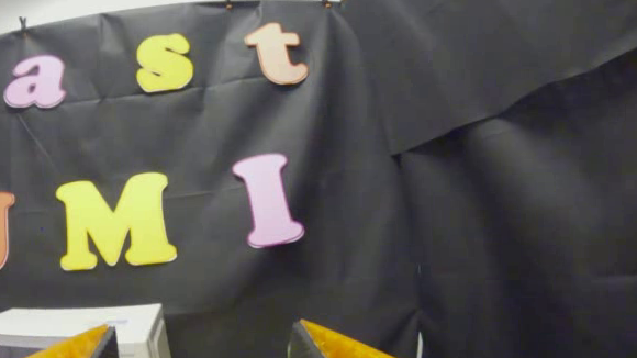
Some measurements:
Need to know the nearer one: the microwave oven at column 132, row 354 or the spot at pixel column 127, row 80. The microwave oven at column 132, row 354.
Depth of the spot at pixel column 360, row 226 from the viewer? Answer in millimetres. It's 1053 millimetres away.
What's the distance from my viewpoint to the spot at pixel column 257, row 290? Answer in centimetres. 93 centimetres.
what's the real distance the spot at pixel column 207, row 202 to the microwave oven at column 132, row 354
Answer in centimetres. Just about 56 centimetres.
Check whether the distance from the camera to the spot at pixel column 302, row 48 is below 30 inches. No.
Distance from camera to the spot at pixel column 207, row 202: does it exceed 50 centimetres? Yes.
